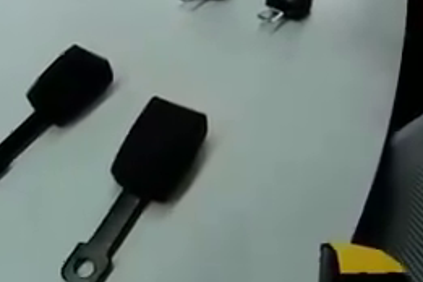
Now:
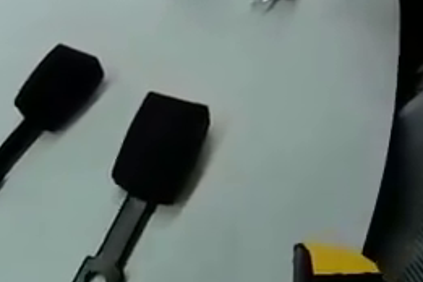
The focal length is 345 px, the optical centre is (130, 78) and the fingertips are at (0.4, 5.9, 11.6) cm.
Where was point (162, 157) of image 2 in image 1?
[159, 157]
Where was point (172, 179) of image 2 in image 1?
[167, 178]
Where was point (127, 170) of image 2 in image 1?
[125, 168]
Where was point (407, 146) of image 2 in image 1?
[395, 170]
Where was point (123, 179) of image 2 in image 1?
[121, 175]
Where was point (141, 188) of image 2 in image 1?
[137, 185]
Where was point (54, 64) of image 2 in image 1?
[67, 63]
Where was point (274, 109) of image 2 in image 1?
[271, 123]
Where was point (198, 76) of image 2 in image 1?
[203, 86]
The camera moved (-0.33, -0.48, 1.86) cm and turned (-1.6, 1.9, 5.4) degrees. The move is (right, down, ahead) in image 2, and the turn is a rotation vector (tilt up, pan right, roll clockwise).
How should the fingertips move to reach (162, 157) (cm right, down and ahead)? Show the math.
Match in image 1: (159, 157)
Lens distortion: small
With the camera's turn undone = (159, 157) rotated by (1.6, -1.9, -5.4) degrees = (154, 144)
Disparity in y = 144 - 157 = -13 px
Pixels from centre = 144 - 78 = 66 px
Depth = (focal length * move down - pixels from centre * move ahead) / disparity = (345 * (-0.48) - 66 * 1.86) / (-13) = (-165.6 - 122.76) / (-13) = -288.36 / (-13) = 22.2 cm
Right of the camera = (x - centre x) * depth / focal length = (162 - 130) * 22.2 / 345 = 2.1 cm
Down from the camera = (y - centre y) * depth / focal length = (157 - 78) * 22.2 / 345 = 5.1 cm
Offset = (right, down, depth) - fingertips = (2.1, 5.1, 22.2) - (0.4, 5.9, 11.6) = (1.7, -0.8, 10.6) cm
Between the fingers? no
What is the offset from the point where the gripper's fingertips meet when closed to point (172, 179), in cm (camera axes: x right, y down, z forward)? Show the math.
Match in image 1: (167, 178)
Lens distortion: small
With the camera's turn undone = (167, 178) rotated by (1.6, -1.9, -5.4) degrees = (164, 164)
Disparity in y = 164 - 179 = -15 px
Pixels from centre = 164 - 78 = 86 px
Depth = (focal length * move down - pixels from centre * move ahead) / disparity = (345 * (-0.48) - 86 * 1.86) / (-15) = (-165.6 - 159.96) / (-15) = -325.56 / (-15) = 21.7 cm
Right of the camera ≈ 2.7 cm
Down from the camera ≈ 6.6 cm
Offset = (right, down, depth) - fingertips = (2.7, 6.6, 21.7) - (0.4, 5.9, 11.6) = (2.3, 0.7, 10.1) cm
Between the fingers? no
